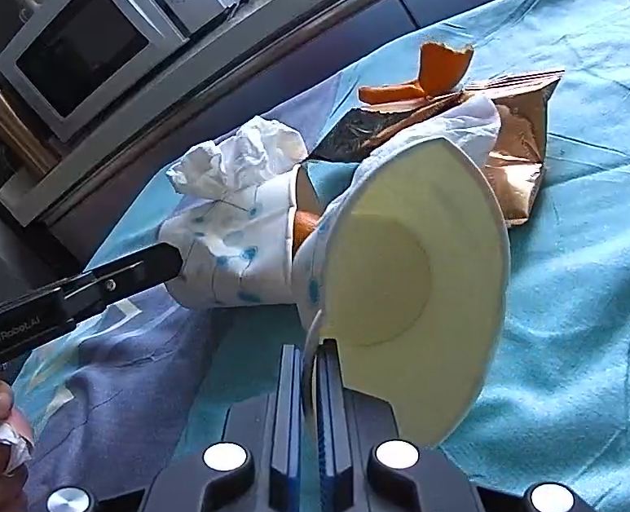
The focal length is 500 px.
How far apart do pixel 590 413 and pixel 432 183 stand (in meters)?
0.082

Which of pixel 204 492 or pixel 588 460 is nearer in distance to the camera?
pixel 204 492

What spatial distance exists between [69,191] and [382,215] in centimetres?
79.2

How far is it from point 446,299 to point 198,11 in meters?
0.828

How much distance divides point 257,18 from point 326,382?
624mm

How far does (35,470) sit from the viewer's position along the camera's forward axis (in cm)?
28.1

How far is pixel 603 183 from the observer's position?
0.181 meters

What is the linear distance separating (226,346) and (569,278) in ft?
0.560

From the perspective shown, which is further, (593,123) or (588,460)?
(593,123)

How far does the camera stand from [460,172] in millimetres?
134

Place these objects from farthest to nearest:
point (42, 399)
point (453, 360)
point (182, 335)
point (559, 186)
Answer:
point (42, 399) → point (182, 335) → point (559, 186) → point (453, 360)

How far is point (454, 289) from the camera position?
14.3cm

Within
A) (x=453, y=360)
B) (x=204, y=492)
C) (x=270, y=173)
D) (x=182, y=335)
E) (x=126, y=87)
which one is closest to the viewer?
(x=204, y=492)

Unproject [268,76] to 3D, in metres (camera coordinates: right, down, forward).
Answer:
(-0.065, -0.252, 0.670)

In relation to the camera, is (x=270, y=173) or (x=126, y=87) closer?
(x=270, y=173)

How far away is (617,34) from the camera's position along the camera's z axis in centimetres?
24.0

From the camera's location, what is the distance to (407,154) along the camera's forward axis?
0.436 ft

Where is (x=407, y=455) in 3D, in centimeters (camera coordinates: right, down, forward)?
(1.6, 3.4, 7.9)

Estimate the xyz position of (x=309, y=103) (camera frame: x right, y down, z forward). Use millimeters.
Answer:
(-5, -140, 445)

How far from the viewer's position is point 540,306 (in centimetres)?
16.2

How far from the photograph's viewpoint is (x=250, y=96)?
2.257 feet

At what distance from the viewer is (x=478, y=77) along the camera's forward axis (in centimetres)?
30.4

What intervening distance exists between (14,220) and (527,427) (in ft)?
3.061
